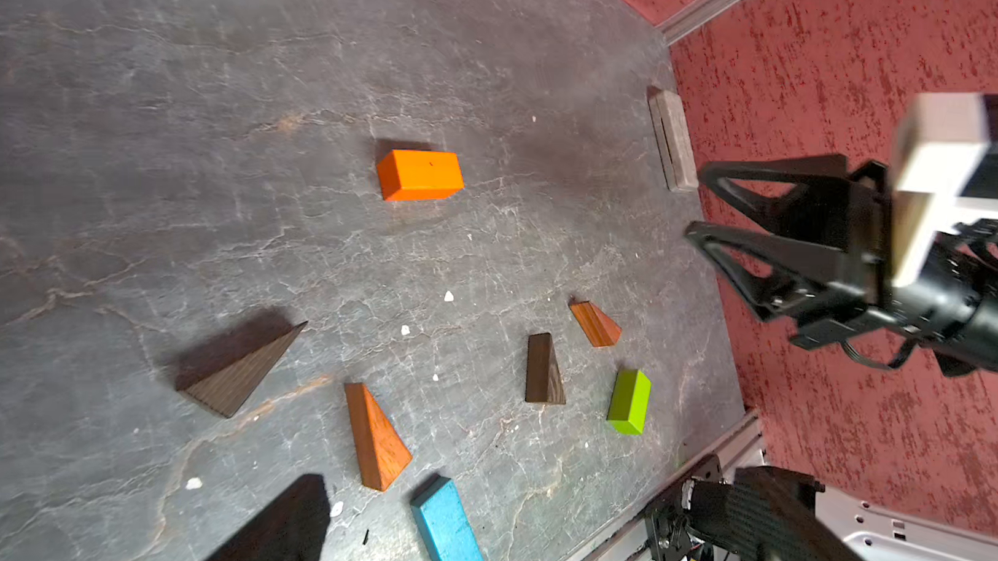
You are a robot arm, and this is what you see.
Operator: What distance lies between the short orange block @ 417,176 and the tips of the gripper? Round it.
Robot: My estimate: 27 centimetres.
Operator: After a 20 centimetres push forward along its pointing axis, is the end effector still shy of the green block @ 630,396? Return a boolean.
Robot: true
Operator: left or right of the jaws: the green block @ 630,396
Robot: I'd say right.
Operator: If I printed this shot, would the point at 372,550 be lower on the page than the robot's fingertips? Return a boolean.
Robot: True.
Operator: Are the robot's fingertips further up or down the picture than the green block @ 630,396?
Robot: In the picture, the robot's fingertips appear further down.
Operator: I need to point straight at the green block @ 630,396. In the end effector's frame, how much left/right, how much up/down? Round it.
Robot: It's 11 centimetres to the right and 26 centimetres down in the gripper's frame.
